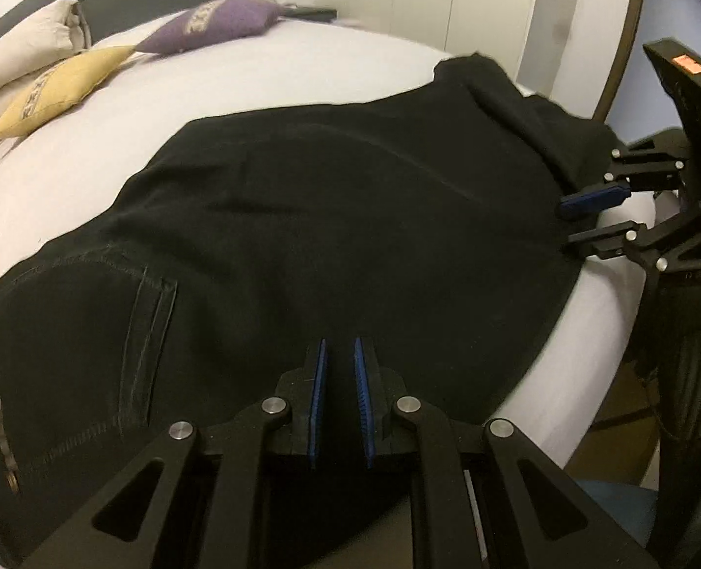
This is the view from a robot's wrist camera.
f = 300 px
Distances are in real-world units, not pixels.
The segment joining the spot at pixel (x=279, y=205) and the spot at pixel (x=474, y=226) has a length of 11 cm.
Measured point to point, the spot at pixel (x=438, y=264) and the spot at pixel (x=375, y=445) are 10 cm apart.
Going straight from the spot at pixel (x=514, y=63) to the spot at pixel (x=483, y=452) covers 143 cm.
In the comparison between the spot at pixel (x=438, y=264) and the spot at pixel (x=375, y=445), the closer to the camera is the spot at pixel (x=375, y=445).
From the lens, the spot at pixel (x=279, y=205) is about 16 cm away.
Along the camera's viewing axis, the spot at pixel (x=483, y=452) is 6 cm out.
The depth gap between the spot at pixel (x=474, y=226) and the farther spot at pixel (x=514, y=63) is 72 cm.
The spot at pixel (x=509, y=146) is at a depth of 19 cm.
